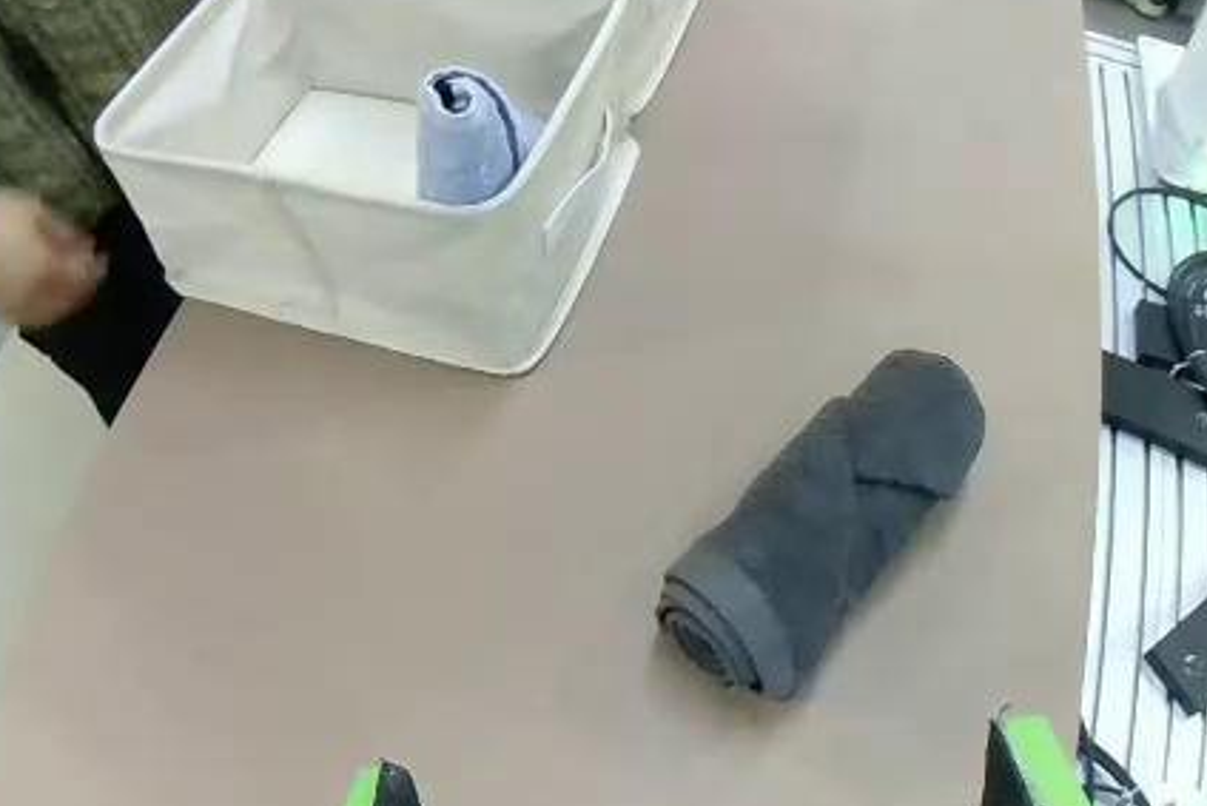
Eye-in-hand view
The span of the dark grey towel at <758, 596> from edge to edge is 78 millimeters.
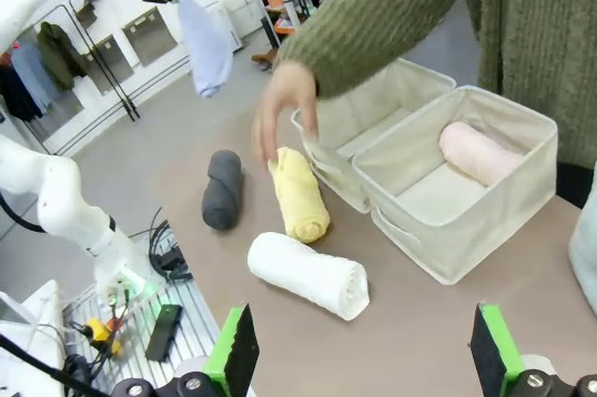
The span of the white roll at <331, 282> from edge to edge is 71 millimeters.
